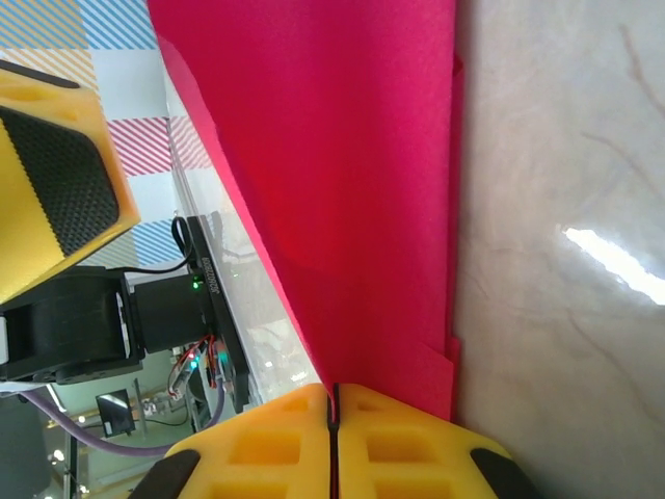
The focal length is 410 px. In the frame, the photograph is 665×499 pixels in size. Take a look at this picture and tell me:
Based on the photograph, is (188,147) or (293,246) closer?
(293,246)

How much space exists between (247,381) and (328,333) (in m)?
0.25

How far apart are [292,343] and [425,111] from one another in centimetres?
12.7

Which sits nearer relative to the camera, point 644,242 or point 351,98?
point 644,242

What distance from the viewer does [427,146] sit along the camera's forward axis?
0.202 ft

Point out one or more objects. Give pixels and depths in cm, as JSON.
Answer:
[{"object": "paper", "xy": [343, 156], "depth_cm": 7.2}]

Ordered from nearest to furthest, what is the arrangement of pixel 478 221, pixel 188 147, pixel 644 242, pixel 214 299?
pixel 644 242 → pixel 478 221 → pixel 214 299 → pixel 188 147

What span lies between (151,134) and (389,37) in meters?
0.57

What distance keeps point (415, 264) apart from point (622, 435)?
0.04 meters

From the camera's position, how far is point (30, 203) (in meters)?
0.08

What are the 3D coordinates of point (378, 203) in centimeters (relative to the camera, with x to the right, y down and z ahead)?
(0.9, -0.8, 7.1)

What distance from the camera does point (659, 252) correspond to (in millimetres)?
40

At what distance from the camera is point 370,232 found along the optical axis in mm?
74

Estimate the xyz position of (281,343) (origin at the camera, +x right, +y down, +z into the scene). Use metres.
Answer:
(-0.022, 0.043, 0.189)

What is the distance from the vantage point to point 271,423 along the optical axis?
0.234 ft

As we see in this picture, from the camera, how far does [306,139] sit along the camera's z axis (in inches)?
2.87

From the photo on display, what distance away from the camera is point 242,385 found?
307mm

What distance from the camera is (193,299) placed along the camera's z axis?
1.152ft
